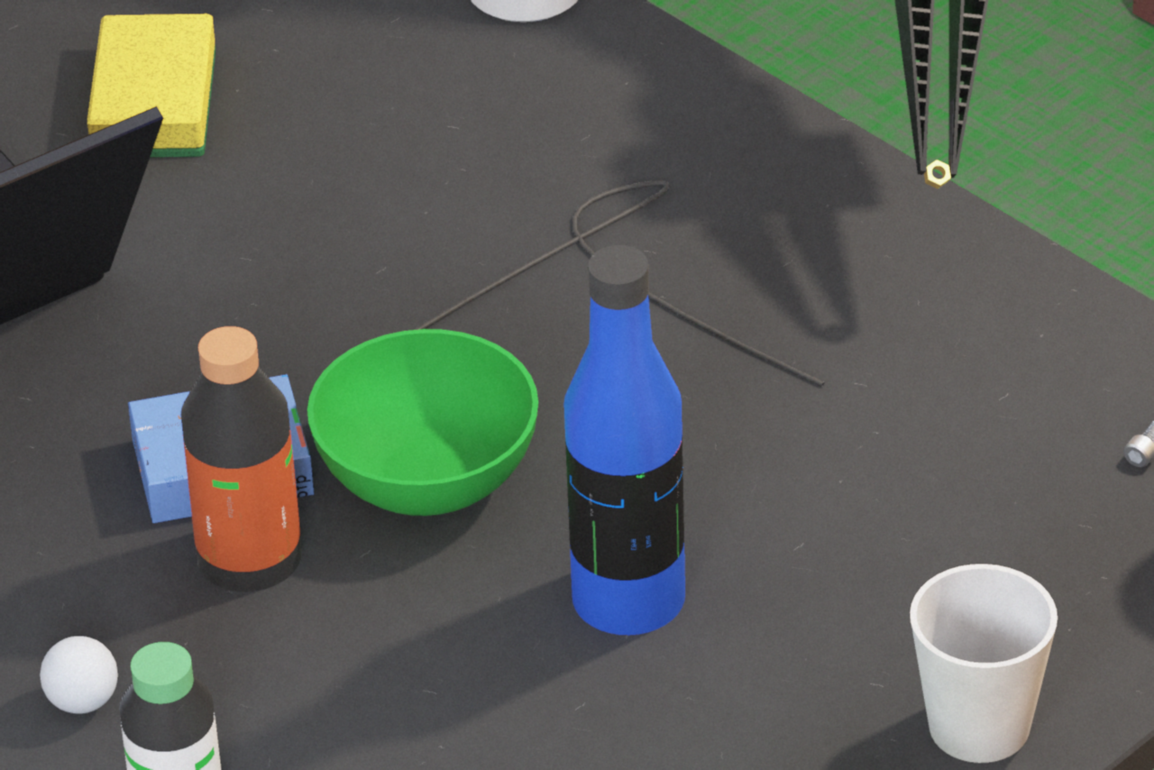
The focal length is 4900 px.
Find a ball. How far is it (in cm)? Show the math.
Location: (78, 674)
Endpoints: (51, 647), (106, 702)
Size in the image = √((106 - 51)² + (702 - 647)²) = 78 px
Actual size ≈ 3.9 cm
Distance = focal length · actual size / size in the image = 4900 · 3.9 / 78 = 245.0 cm
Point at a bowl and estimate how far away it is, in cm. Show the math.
Location: (423, 419)
Endpoints: (308, 422), (535, 422)
Size in the image = 535 - 308 = 227 px
Actual size ≈ 12.2 cm
Distance = focal length · actual size / size in the image = 4900 · 12.2 / 227 = 263.3 cm
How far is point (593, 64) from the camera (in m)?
2.93
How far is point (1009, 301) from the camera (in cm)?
276.1
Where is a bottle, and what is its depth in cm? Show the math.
Location: (624, 460)
Endpoints: (565, 441), (681, 438)
Size in the image = √((681 - 565)² + (441 - 438)²) = 116 px
Actual size ≈ 5.9 cm
Distance = focal length · actual size / size in the image = 4900 · 5.9 / 116 = 249.2 cm
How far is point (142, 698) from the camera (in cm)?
243.3
